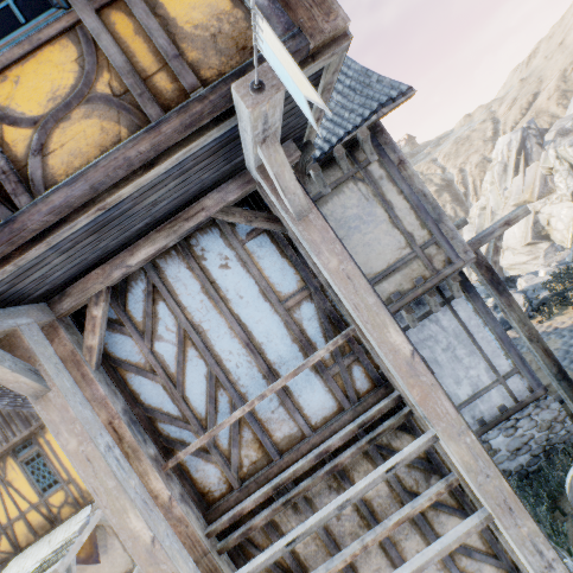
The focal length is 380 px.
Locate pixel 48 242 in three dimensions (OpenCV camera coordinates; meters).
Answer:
(-1.63, -0.30, 2.52)

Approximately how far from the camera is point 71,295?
3870 millimetres

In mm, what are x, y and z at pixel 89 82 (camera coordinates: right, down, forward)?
(-1298, -1344, 2344)

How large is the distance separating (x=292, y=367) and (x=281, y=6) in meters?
3.45

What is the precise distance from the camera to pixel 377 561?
4564 mm

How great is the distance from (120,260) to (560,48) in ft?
263

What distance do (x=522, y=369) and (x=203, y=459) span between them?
6216 millimetres

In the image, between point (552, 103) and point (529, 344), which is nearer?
point (529, 344)

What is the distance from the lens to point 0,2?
7.51 feet

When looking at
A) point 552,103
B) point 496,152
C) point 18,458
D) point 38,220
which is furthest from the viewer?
point 552,103

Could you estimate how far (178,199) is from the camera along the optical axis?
3569 mm

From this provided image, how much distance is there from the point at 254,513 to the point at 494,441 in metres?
5.20

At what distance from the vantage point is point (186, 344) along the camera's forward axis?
4.34 meters

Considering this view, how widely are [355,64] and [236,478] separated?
23.9 ft

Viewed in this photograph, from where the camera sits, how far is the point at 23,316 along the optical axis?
340 centimetres

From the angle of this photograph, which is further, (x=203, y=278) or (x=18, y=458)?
(x=18, y=458)

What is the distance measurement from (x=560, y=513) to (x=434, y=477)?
3.61m

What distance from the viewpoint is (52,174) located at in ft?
7.74

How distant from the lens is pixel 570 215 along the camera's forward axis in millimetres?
32151

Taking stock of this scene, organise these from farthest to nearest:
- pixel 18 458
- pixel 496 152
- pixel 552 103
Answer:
pixel 552 103, pixel 496 152, pixel 18 458

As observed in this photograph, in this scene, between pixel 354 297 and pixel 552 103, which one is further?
pixel 552 103

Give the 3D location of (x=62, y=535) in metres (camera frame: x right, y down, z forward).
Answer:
(-6.10, 6.69, 10.83)

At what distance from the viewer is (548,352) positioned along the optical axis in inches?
295
